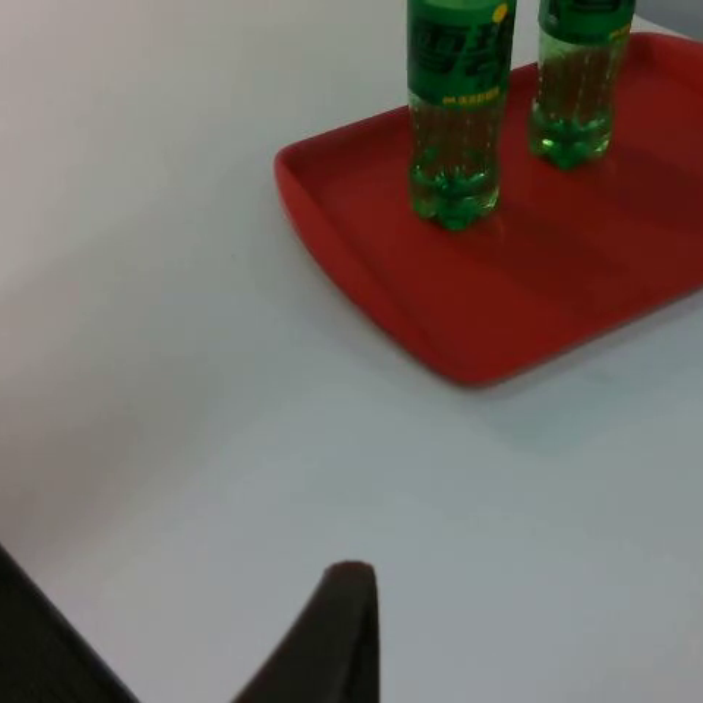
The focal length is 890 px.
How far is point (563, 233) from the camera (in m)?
0.597
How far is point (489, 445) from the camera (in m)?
0.486
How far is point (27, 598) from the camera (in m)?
0.426
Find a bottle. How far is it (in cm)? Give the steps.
Location: (459, 37)
Edge pixels: (410, 114), (503, 114)
Size in the image = 503 - 410 = 93 px
Physical size ~ 5.6 cm
Depth = focal length * physical size / size in the image = 890 * 5.6 / 93 = 53.6 cm
